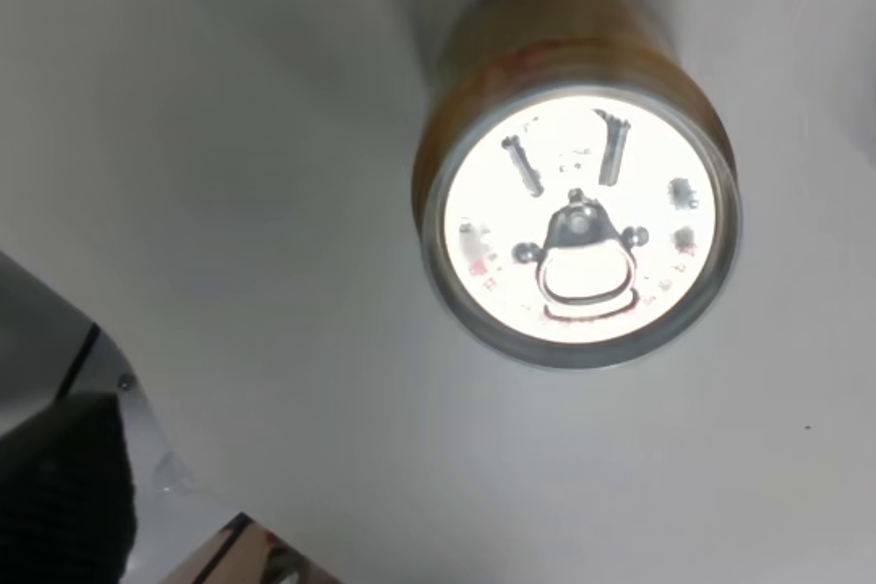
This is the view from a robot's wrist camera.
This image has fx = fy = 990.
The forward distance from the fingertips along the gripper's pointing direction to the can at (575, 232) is 6.8 cm.
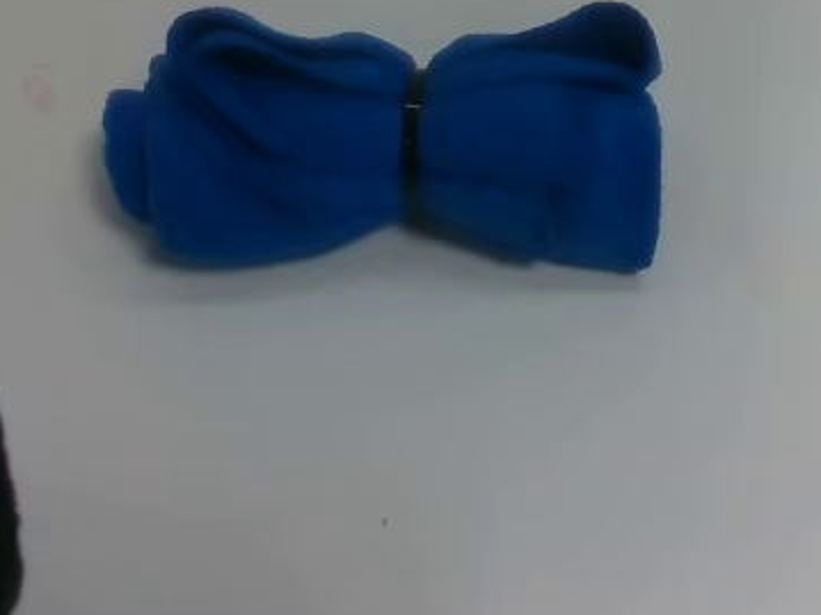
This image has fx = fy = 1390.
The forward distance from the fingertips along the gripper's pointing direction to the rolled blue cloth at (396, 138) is 26.8 cm.
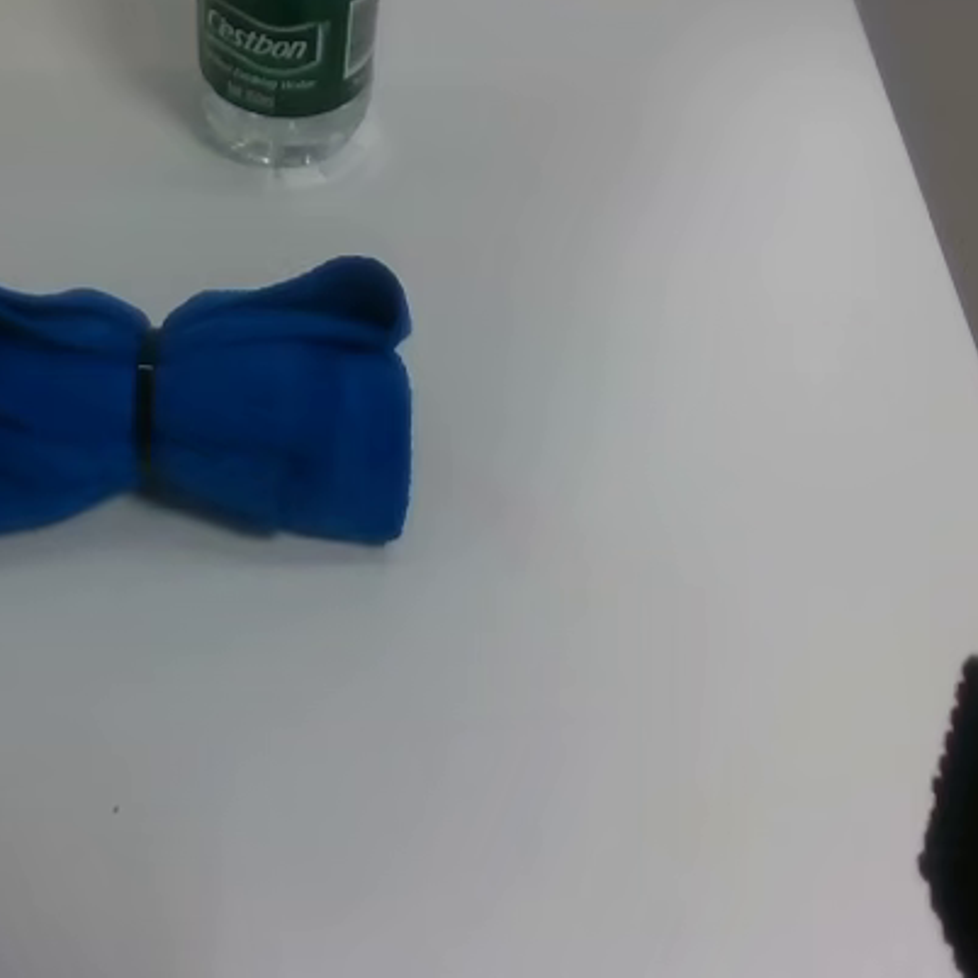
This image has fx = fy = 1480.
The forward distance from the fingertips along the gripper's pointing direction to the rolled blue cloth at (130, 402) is 26.8 cm.
